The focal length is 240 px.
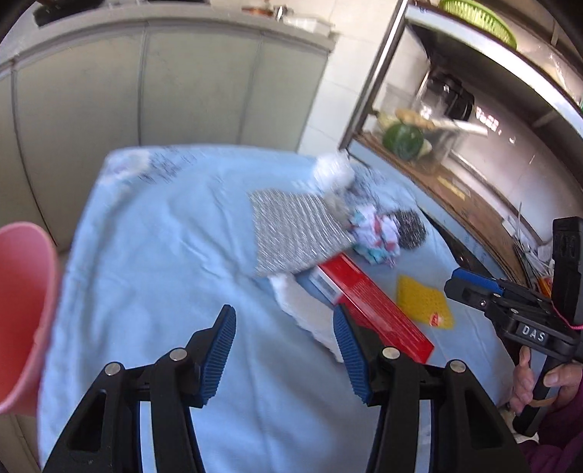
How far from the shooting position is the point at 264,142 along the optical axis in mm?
978

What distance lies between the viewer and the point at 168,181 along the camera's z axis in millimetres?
264

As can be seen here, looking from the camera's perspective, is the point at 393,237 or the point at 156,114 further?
the point at 156,114

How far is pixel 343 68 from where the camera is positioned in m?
0.814

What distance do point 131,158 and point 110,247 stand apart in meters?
0.159

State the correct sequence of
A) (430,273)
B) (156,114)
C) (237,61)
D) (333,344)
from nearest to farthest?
(333,344) < (430,273) < (156,114) < (237,61)

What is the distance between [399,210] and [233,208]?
23.0 cm

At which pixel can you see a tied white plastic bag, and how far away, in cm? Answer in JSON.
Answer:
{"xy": [334, 170], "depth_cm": 31.6}

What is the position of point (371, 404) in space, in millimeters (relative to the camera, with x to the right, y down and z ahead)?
(27, 55, 60)

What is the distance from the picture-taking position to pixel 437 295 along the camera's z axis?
0.238m

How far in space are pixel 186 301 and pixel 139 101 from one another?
653 mm

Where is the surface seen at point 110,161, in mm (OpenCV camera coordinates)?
(-261, -115, 254)

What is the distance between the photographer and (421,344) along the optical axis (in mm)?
171

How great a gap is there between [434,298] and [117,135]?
0.822 meters

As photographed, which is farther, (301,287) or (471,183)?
(471,183)

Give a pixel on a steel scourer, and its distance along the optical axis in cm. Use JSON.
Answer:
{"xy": [412, 226], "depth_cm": 29.5}

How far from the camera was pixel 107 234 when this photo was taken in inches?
7.11

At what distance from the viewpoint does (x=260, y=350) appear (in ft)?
0.523

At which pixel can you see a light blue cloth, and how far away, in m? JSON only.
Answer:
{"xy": [166, 266], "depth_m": 0.185}

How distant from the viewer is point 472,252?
1.304 ft

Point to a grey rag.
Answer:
(292, 231)

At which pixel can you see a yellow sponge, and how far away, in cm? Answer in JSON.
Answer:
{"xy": [425, 302], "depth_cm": 22.4}

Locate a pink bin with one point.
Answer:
(13, 315)
